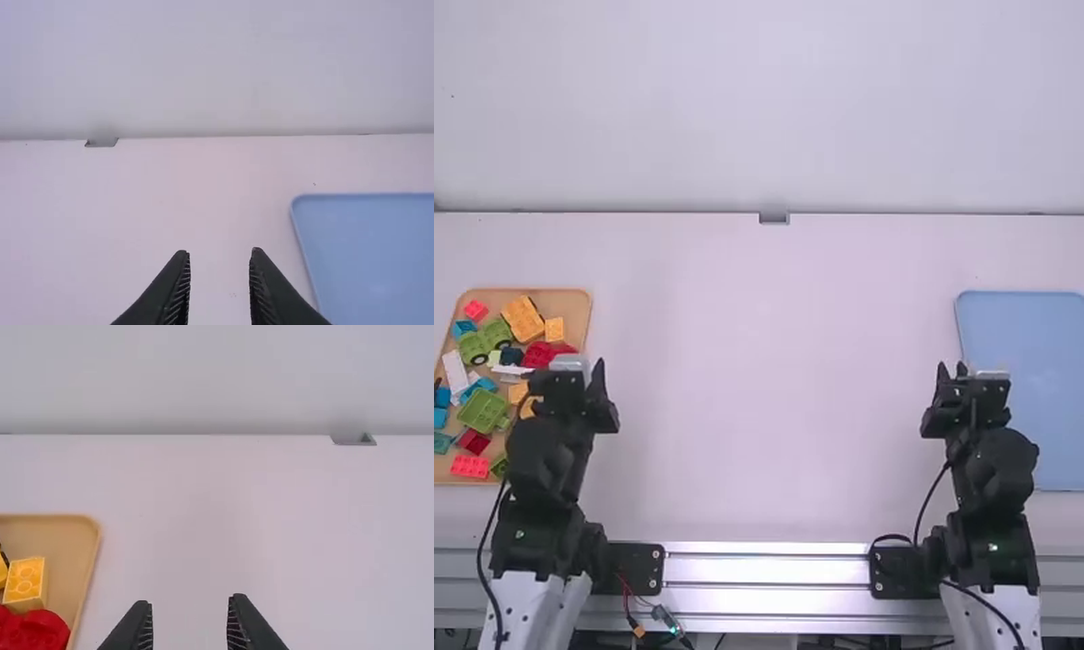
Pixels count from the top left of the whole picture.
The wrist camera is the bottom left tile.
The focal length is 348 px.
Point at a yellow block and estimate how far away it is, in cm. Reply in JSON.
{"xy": [26, 581], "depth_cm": 31.3}
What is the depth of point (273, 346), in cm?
50.0
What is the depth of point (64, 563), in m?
0.356
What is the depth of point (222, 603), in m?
0.325
